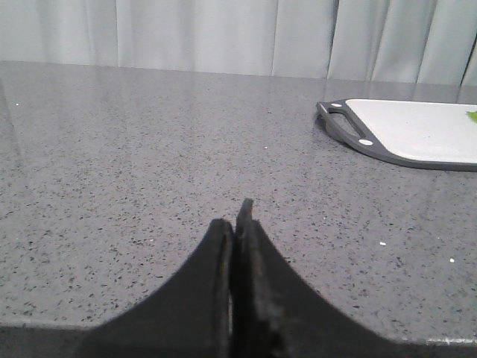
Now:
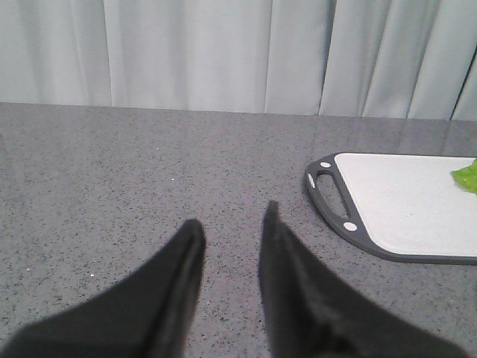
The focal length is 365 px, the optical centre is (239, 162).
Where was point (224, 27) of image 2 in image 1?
out of view
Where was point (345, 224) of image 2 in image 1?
[360, 141]
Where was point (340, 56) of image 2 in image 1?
[349, 15]
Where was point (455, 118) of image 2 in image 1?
[464, 84]
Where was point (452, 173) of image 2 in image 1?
[467, 114]
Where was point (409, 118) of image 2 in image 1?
[419, 82]
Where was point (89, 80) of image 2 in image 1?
[96, 39]
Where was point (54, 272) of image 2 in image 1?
[53, 163]
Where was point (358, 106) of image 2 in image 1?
[366, 70]
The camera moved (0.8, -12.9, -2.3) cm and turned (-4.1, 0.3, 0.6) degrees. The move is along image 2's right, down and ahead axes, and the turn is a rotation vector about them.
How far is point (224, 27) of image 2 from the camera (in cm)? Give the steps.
Match in image 1: out of view, so can't triangulate
Estimated depth ≈ 68.9 cm
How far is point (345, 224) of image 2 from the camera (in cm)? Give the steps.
Match in image 1: (360, 141)
Lens distortion: small
Without the rotation = (360, 141) rotated by (4.1, -0.3, -0.6) degrees = (358, 113)
Shift in y = 113 - 224 = -111 px
Pixels from centre = 113 - 162 = -49 px
Depth = (focal length × move down - pixels from centre × move ahead) / shift = (365 × (-12.9) - (-49) × (-2.3)) / (-111) = (-4708.5 - 112.7) / (-111) = -4821.2 / (-111) = 43.4 cm
